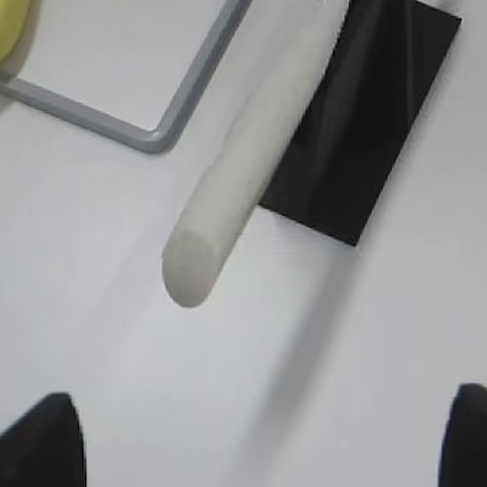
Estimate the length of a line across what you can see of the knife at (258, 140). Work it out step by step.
True size ≈ 1.8 cm
Endpoints: (232, 127), (283, 154)
Apparent size = √((283 - 232)² + (154 - 127)²) = 58 px
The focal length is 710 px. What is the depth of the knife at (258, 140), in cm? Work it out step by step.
Distance from the camera = focal length · true size / apparent size = 710 · 1.8 / 58 = 22.0 cm
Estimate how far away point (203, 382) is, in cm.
34.9
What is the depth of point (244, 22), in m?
0.405
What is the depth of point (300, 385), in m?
0.349
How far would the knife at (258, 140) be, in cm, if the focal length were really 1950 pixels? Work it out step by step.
Distance from the camera = focal length · true size / apparent size = 1950 · 1.8 / 58 = 60.5 cm
